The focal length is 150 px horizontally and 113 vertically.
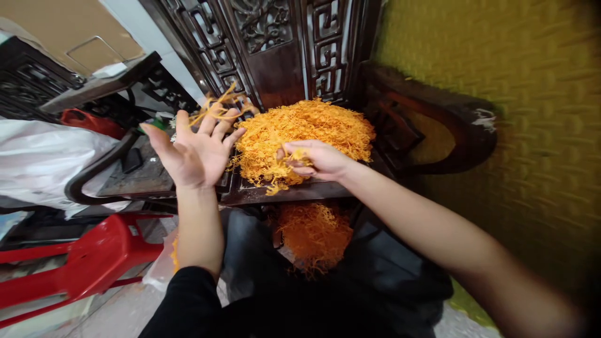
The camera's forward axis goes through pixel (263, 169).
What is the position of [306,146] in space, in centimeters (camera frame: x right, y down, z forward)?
(7.1, -5.0, 24.3)

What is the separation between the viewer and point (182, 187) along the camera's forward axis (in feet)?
0.703

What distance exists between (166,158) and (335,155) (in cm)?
22.3

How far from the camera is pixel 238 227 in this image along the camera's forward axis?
1.102ft

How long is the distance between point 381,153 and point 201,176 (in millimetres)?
558

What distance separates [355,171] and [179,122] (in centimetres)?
28.6

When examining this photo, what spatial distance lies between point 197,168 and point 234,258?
28.4cm

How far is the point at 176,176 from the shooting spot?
190 millimetres

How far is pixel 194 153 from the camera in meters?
0.209

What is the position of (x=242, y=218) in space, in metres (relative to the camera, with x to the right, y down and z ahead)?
(-0.051, 0.159, 0.361)

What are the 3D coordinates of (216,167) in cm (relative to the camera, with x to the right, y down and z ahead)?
(-7.4, -0.3, 23.4)

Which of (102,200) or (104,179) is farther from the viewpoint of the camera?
(102,200)

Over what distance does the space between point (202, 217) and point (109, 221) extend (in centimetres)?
84.3

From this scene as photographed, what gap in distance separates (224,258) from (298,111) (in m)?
0.574

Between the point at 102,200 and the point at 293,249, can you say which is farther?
the point at 102,200

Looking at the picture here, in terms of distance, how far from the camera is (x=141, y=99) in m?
0.652

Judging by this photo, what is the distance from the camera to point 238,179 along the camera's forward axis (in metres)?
0.605

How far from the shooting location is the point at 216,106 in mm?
235

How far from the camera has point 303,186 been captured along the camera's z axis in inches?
20.61

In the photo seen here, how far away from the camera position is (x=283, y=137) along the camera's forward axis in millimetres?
474
